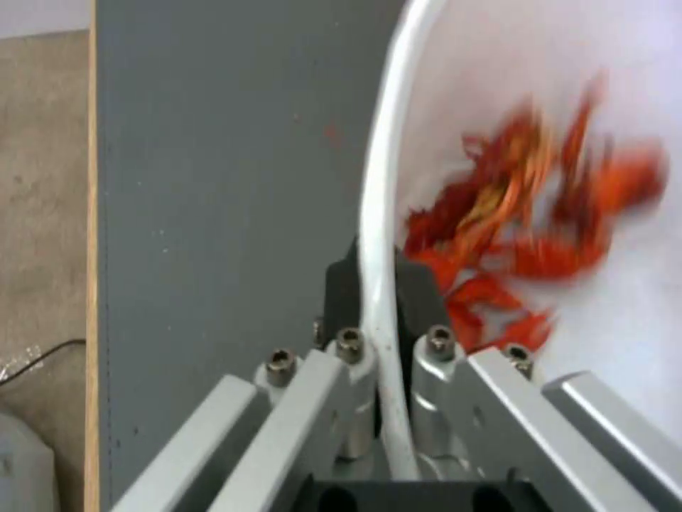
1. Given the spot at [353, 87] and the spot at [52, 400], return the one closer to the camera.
The spot at [353, 87]
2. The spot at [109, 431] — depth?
13.4 cm
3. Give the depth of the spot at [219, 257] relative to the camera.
16.8 cm
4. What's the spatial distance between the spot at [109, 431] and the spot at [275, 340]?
6.9 cm
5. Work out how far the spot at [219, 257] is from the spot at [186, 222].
2.2 cm
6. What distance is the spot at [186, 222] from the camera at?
17.1 cm
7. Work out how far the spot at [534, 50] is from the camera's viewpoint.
17.7 cm
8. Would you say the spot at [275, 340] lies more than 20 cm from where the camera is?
No
